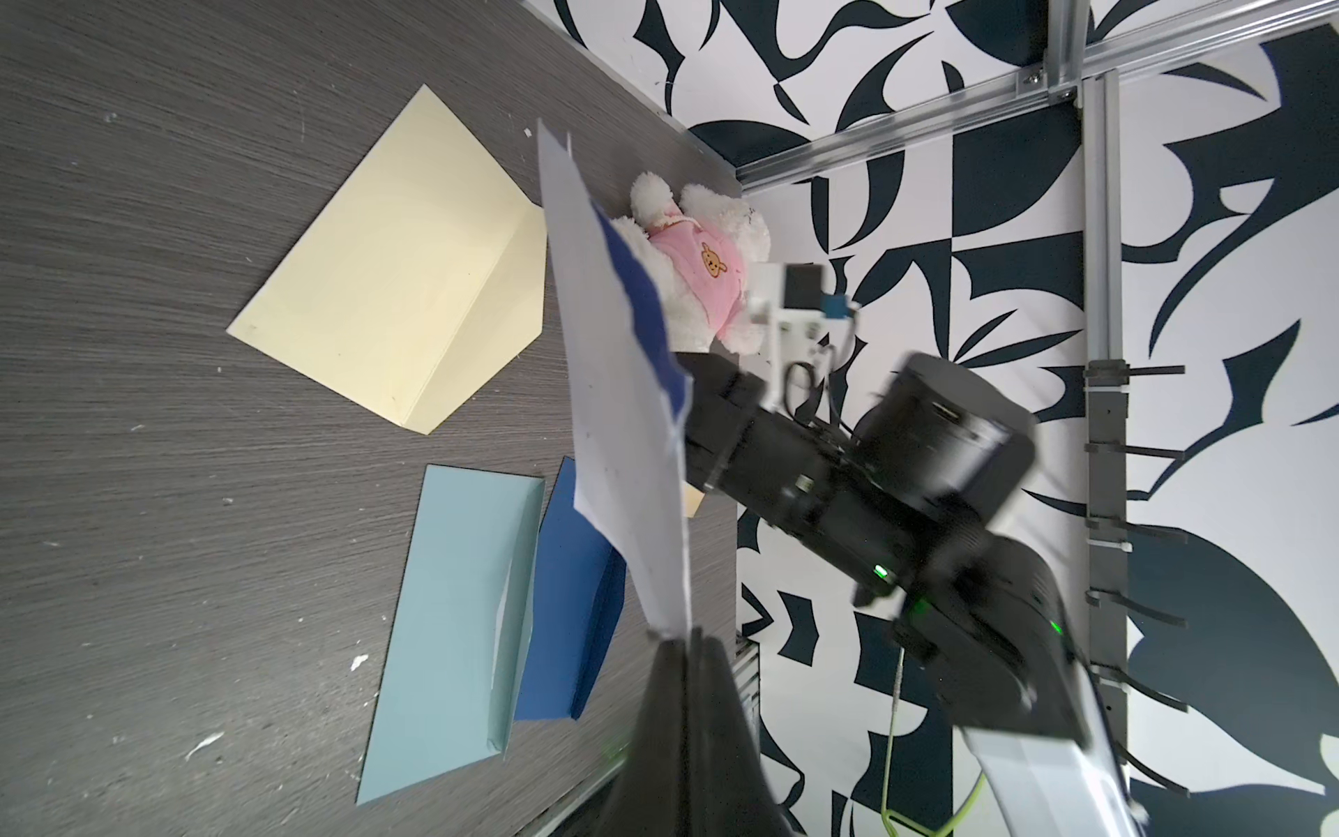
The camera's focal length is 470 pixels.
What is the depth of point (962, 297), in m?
0.62
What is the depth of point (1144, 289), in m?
0.52
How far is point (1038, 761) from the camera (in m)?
0.22
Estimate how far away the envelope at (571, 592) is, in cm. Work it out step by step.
Real size: about 9.3 cm
Edge pixels: (533, 587), (623, 599)
Size in pixels = sqrt((623 - 533)^2 + (599 - 587)^2) = 91 px
Depth = focal length * real size / size in pixels = 470 * 9.3 / 91 = 48.0 cm
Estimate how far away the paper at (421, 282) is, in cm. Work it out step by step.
Real size: about 22.2 cm
Edge pixels: (335, 390), (507, 175)
Size in pixels = sqrt((507 - 335)^2 + (390 - 175)^2) = 275 px
Depth = focal length * real size / size in pixels = 470 * 22.2 / 275 = 37.9 cm
